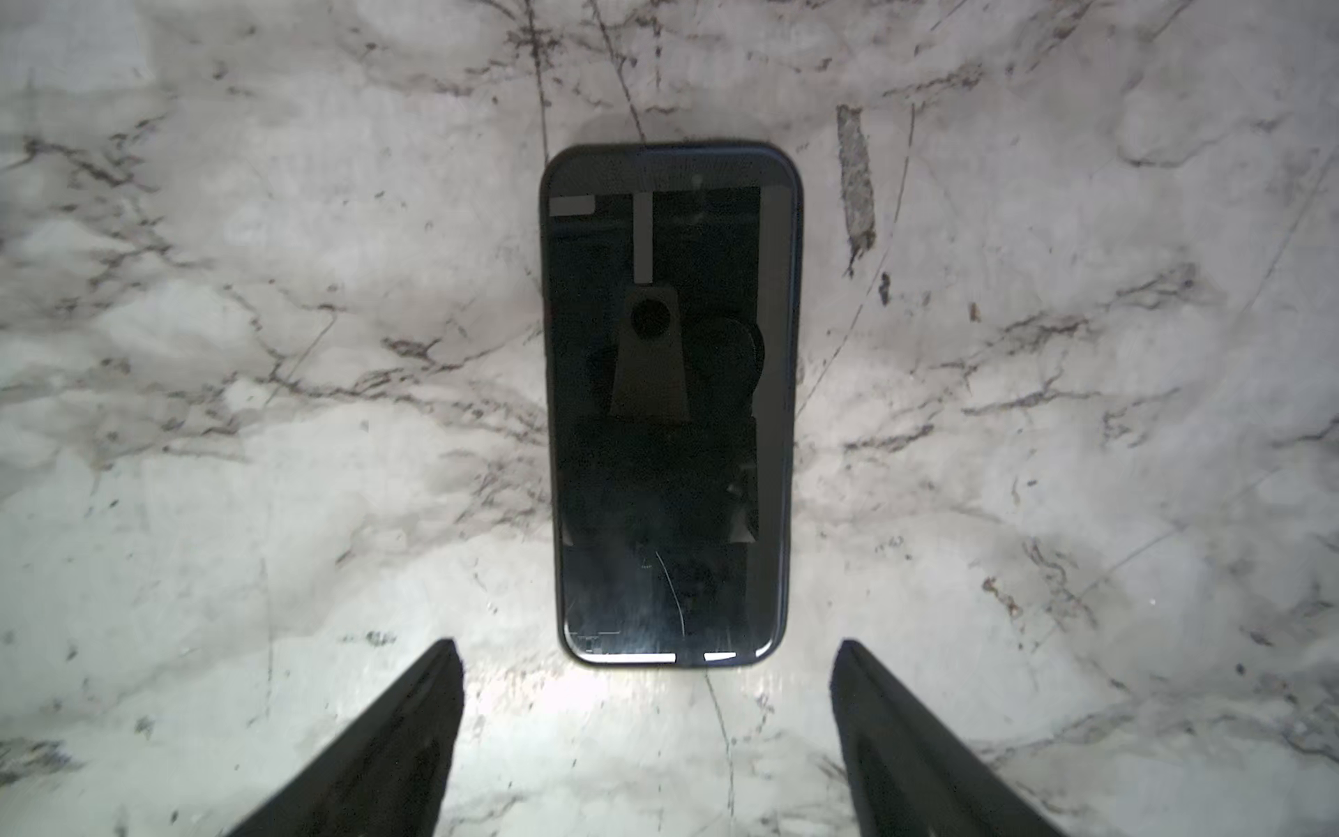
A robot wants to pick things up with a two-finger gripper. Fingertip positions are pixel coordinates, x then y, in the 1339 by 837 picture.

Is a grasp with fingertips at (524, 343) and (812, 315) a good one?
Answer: Yes

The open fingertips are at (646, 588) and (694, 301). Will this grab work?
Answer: No

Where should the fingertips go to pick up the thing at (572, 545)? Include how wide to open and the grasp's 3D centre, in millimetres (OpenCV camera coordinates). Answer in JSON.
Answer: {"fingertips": [[527, 425], [808, 421]], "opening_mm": 90, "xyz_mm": [6, 6, 149]}

